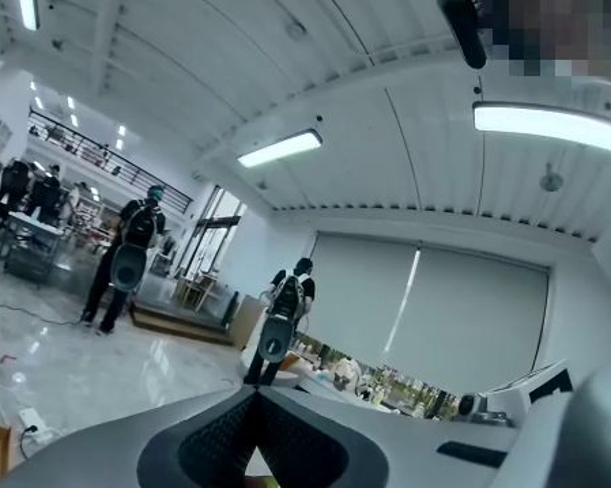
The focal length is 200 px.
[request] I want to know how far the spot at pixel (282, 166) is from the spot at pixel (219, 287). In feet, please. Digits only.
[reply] 8.9
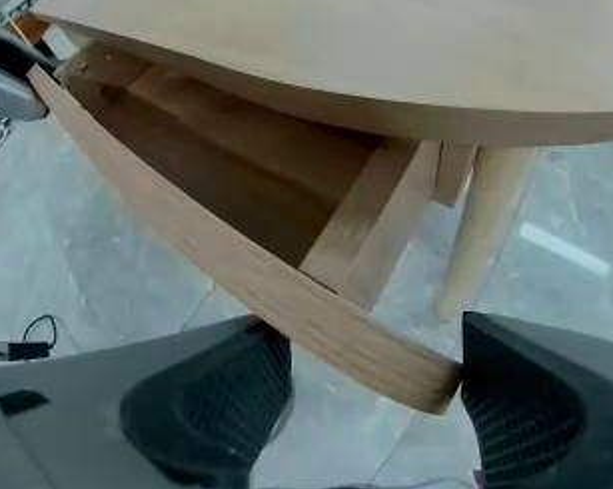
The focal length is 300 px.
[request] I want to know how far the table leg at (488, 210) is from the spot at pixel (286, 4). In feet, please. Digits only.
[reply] 0.6
